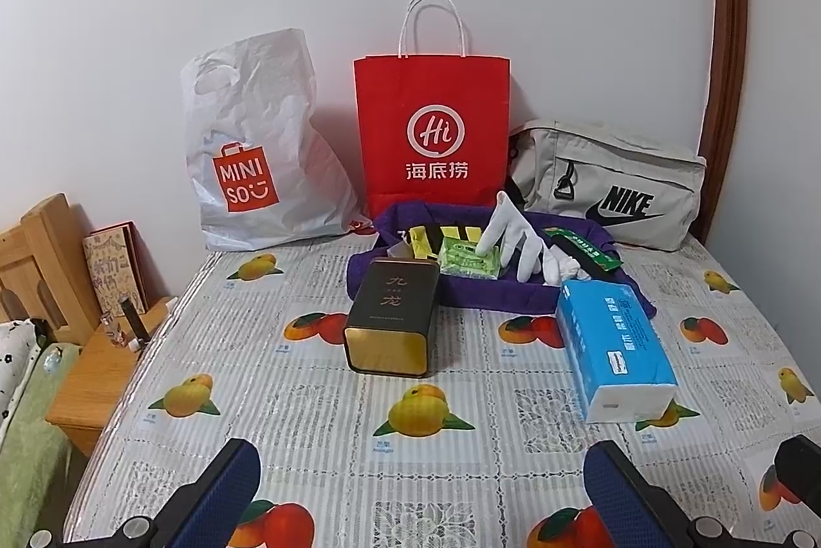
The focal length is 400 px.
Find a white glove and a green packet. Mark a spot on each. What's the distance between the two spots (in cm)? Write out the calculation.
White glove: at (509, 225), depth ≈ 47.1 cm
Green packet: at (459, 259), depth ≈ 48.1 cm
Gap across the image ≈ 7.6 cm
Depth gap = 48.1 - 47.1 = 1.0 cm
Straight-line distance = sqrt(gap across the image^2 + depth gap^2) = sqrt(7.6^2 + 1.0^2) = 7.7 cm
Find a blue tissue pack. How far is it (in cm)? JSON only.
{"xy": [619, 361], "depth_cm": 32.2}
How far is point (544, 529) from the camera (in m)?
0.269
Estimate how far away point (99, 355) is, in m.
0.654
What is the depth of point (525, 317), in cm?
45.7
